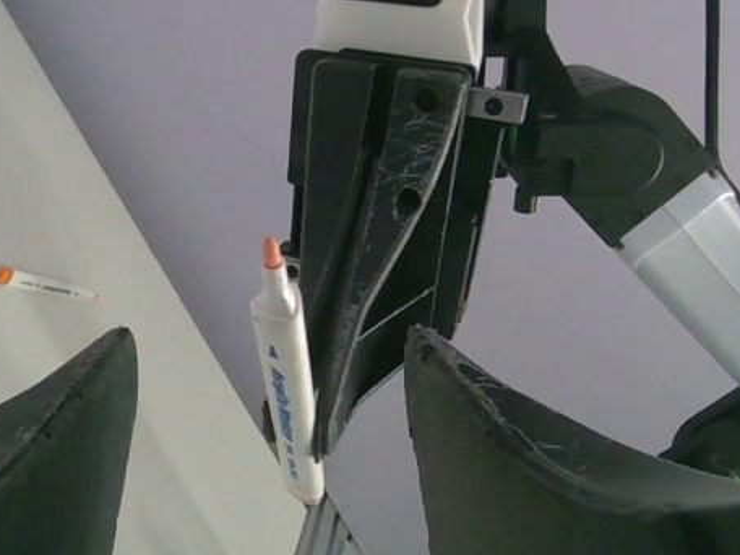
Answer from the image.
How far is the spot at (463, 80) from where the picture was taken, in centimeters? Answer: Depth: 22.0 cm.
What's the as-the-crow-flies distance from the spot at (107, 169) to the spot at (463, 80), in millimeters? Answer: That's roughly 629 mm.
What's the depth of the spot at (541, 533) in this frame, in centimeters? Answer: It's roughly 7.4 cm from the lens.
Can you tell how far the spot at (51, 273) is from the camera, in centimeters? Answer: The camera is 52.7 cm from the spot at (51, 273).
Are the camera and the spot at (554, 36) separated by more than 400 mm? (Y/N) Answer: Y.
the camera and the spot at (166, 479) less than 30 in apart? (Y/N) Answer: Y.
